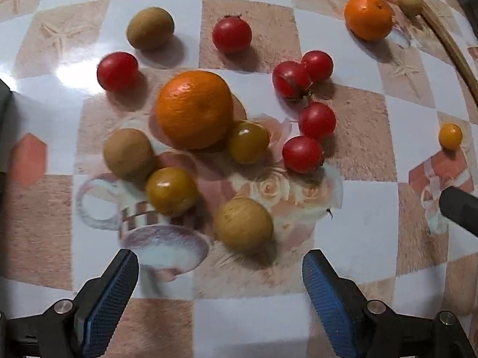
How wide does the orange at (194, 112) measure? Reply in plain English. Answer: roughly 34 mm
